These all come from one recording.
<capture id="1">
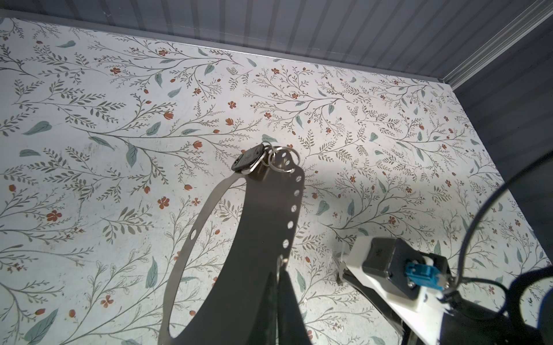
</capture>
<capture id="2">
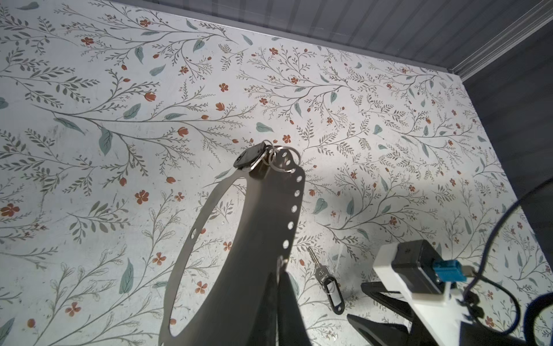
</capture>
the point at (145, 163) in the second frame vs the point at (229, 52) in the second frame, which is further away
the point at (229, 52) in the second frame
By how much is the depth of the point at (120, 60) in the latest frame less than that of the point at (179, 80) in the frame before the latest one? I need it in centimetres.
7 cm
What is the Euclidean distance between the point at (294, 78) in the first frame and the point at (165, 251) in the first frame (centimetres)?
42 cm
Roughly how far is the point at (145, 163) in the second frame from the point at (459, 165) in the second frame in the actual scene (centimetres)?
65 cm
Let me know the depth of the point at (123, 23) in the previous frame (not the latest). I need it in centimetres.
42 cm
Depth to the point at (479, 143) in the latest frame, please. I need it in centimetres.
52 cm
